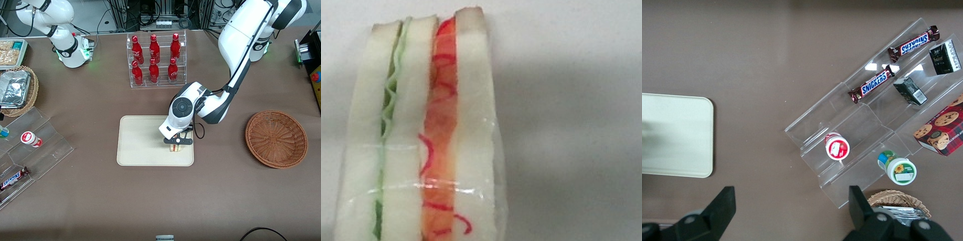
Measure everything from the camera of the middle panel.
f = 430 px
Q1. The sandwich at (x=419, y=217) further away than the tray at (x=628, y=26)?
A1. no

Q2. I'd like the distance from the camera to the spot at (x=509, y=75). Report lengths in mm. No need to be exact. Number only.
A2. 188

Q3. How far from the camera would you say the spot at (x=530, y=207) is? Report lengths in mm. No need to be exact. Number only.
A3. 204

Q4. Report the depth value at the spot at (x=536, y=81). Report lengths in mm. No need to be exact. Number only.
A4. 190

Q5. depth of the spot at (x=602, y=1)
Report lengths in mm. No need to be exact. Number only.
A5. 185

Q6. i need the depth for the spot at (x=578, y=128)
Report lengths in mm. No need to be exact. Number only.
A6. 197

